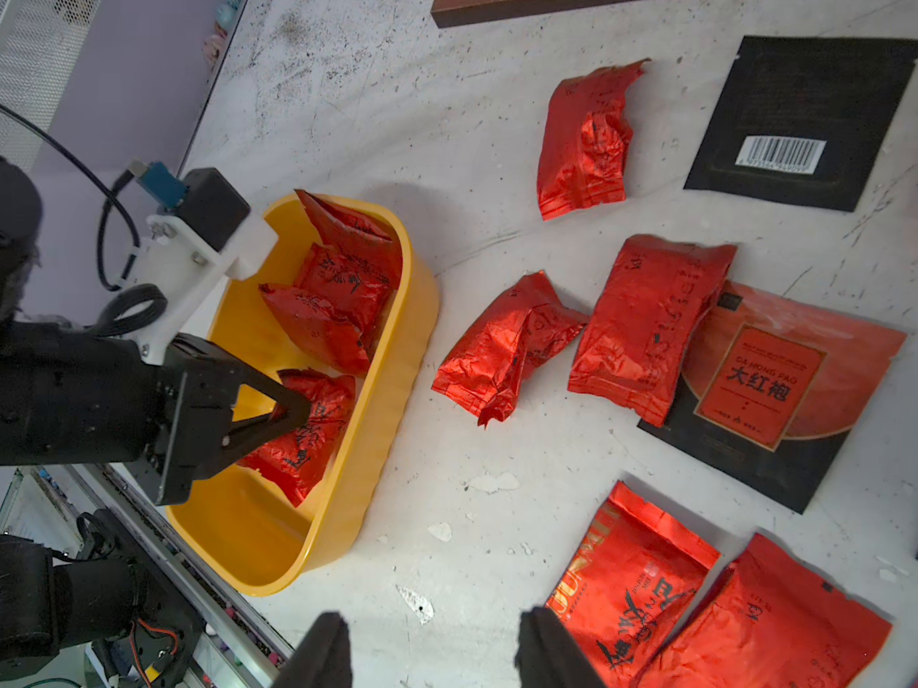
Q: Horizontal alignment with the crinkled red tea bag at pixel (314, 432) requires moving which way, left or right?
A: left
Q: How far ahead along the tool axis is the crinkled red tea bag at pixel (314, 432) from the TCP?
A: 20.1 cm
Q: If we only count the gripper's forward direction, how far is the yellow storage box at pixel (249, 542) from the fingertips?
A: 18.0 cm
Q: Is the yellow storage box at pixel (249, 542) to the gripper's left or to its right?
A: left
